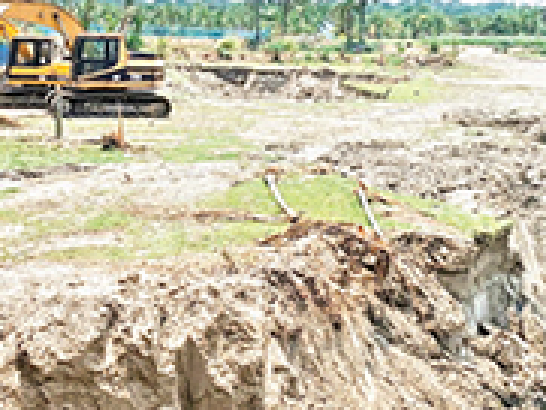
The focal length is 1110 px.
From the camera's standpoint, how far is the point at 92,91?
1100 inches

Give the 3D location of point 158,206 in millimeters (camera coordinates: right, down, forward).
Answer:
(-1534, 19, 15027)

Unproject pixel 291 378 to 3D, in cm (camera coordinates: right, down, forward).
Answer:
(17, 161, 1031)

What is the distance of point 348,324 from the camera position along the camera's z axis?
1162cm

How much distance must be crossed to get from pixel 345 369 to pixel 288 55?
49.1 metres

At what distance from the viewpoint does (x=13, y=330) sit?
30.4 ft

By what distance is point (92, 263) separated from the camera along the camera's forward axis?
449 inches

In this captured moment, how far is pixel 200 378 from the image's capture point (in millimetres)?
9702

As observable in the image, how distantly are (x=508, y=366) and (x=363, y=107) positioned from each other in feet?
74.7

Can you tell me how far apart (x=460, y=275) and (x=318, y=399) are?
468 cm

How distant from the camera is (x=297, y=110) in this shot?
3475 cm

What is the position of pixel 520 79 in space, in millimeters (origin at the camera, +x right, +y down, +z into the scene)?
(12448, -6287, 55215)

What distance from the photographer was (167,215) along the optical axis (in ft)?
46.7

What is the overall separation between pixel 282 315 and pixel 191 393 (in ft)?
4.38

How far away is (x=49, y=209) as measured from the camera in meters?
14.6

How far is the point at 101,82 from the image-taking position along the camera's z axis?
27668mm
